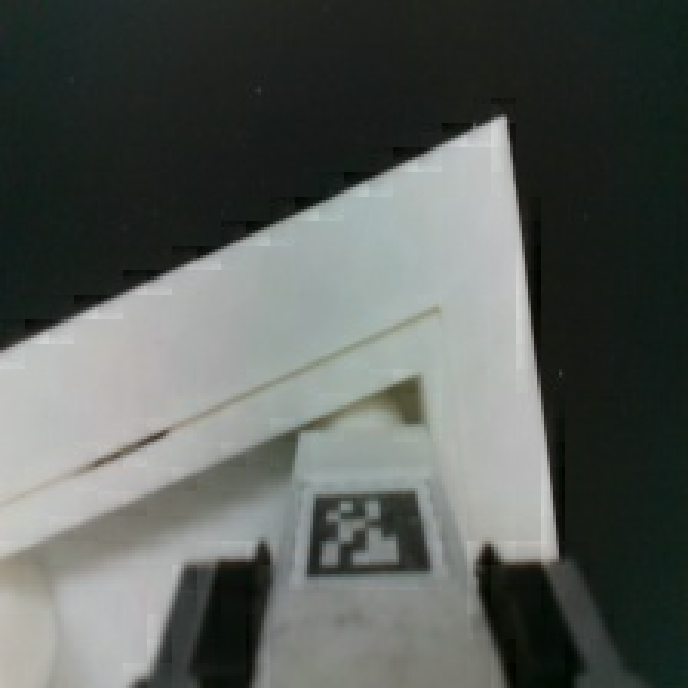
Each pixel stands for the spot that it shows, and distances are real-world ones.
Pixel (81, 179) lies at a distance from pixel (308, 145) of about 66 millimetres.
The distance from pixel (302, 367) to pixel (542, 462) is 59 millimetres.
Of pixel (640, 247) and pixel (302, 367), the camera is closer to pixel (302, 367).
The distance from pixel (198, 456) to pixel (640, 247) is 127 millimetres.
